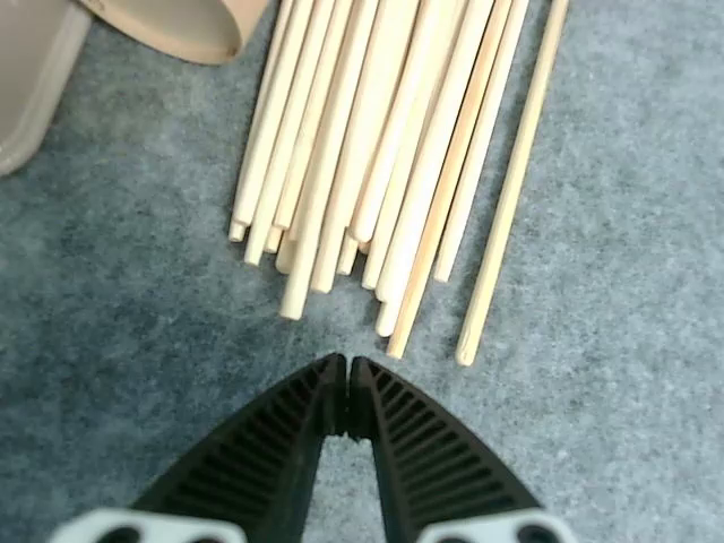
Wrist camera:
From the viewpoint of this photo, the wooden chopsticks located at (373, 147) are 15.1cm away.
Out of the spot at pixel (378, 424) and the spot at pixel (654, 396), the one further from the camera is the spot at pixel (654, 396).
The camera depth at the spot at pixel (277, 244) is 14.4cm.
The spot at pixel (399, 235) lies at roughly 14.7cm from the camera.
The range from the camera to the spot at pixel (351, 131) is 14.9cm.
